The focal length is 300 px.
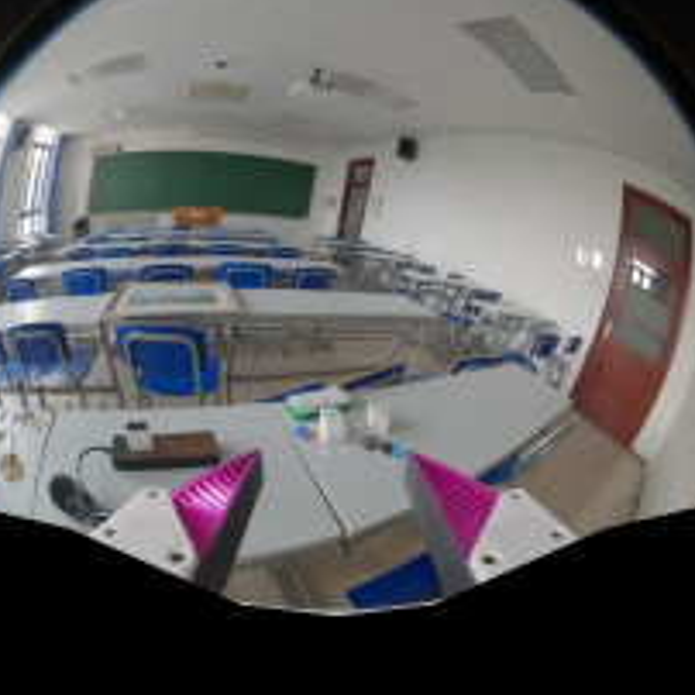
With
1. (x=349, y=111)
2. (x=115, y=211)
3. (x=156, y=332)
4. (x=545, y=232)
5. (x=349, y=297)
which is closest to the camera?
(x=156, y=332)

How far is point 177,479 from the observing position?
44.8cm

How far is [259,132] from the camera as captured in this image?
535.1cm

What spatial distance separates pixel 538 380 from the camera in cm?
124.9

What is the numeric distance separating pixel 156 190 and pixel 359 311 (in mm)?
6314

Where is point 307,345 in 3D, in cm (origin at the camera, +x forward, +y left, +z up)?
(287.4, 37.8, 1.7)

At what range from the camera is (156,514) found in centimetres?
6.9

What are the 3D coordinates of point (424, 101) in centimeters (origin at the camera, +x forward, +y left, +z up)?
(273.9, -101.9, 310.8)

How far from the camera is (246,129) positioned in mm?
4990

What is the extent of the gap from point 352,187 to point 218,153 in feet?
10.848

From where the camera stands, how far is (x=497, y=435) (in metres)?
0.784

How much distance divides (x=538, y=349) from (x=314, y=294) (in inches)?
70.18

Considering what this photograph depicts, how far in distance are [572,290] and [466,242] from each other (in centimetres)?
180.3

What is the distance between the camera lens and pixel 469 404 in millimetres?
928

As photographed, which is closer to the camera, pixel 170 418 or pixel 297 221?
pixel 170 418

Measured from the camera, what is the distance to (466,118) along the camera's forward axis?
9.540ft

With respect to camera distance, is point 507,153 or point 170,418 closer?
point 170,418

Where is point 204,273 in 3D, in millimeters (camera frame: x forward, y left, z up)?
(1941, 1018, 529)

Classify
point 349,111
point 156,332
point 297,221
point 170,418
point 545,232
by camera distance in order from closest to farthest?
point 170,418 < point 156,332 < point 545,232 < point 349,111 < point 297,221

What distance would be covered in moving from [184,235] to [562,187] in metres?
4.798

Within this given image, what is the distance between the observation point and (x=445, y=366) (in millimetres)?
3188

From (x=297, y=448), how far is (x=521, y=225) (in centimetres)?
392.3

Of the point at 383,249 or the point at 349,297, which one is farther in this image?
the point at 383,249
